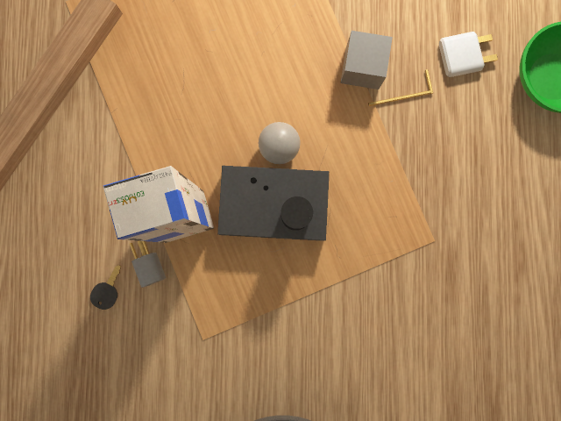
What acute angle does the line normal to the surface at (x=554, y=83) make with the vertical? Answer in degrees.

0°.

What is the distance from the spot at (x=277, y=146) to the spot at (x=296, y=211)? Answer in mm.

74 mm.

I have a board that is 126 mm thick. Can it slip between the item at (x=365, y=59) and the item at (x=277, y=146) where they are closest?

Nope.

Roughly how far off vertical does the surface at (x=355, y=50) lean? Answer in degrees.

90°.

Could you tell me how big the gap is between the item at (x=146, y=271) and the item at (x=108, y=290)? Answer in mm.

18 mm.

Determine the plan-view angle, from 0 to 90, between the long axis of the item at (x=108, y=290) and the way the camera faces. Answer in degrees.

29°.

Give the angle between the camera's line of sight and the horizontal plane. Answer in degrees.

86°.

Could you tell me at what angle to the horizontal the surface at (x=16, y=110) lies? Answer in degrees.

0°.

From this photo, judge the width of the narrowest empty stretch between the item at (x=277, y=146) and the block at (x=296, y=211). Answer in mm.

6 mm.

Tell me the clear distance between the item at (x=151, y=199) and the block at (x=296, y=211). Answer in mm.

7 mm.

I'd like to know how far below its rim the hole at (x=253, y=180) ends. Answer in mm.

7 mm.

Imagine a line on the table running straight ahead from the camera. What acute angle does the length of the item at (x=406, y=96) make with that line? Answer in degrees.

80°.

